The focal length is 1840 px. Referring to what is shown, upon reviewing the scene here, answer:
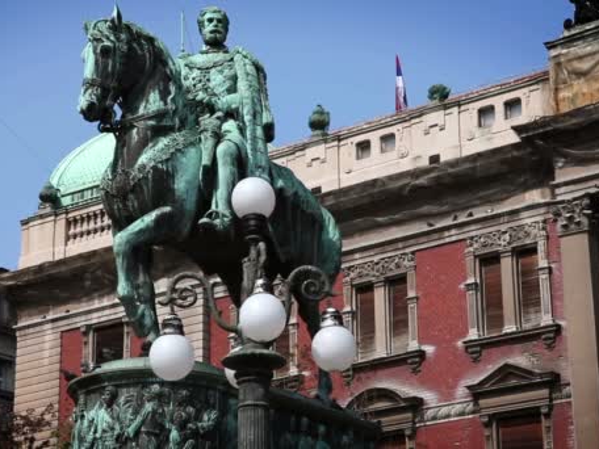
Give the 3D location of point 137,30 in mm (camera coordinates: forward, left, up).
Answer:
(15261, 1347, 1609)

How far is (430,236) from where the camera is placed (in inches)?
1459

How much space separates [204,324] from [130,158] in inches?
982

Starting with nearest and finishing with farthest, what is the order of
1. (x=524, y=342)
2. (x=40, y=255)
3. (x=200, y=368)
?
1. (x=200, y=368)
2. (x=524, y=342)
3. (x=40, y=255)

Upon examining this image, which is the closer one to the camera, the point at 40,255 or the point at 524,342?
the point at 524,342

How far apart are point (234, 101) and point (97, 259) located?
2599cm

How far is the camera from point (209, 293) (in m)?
14.6

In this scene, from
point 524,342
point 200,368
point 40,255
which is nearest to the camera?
point 200,368

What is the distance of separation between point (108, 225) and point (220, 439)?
27970mm

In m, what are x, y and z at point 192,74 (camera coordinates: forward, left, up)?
(15.86, 0.92, 1.30)

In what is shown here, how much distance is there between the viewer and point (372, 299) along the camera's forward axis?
123 feet

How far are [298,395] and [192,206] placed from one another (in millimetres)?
1770

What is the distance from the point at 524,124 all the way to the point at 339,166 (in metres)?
5.12

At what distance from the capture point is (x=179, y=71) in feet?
51.0

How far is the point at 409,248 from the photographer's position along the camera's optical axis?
122ft

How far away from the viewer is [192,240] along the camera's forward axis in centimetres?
1531

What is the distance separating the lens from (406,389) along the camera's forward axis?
3632 centimetres

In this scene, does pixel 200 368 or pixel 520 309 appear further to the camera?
pixel 520 309

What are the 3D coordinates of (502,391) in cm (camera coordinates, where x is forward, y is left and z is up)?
(3485, -384, -317)

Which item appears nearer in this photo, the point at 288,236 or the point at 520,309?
the point at 288,236

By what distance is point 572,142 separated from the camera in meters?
34.7

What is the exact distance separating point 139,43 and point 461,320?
21.6 metres

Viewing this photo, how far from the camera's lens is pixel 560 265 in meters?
34.8
